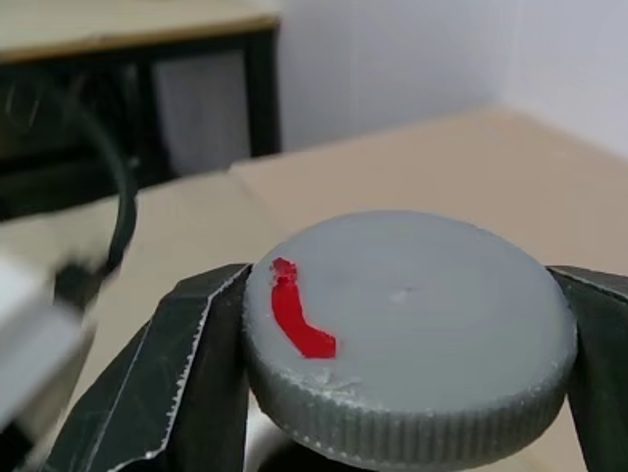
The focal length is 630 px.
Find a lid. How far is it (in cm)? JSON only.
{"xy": [403, 356], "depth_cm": 8.1}
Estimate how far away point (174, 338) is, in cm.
7.2
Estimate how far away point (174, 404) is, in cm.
6.3
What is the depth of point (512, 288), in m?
0.095
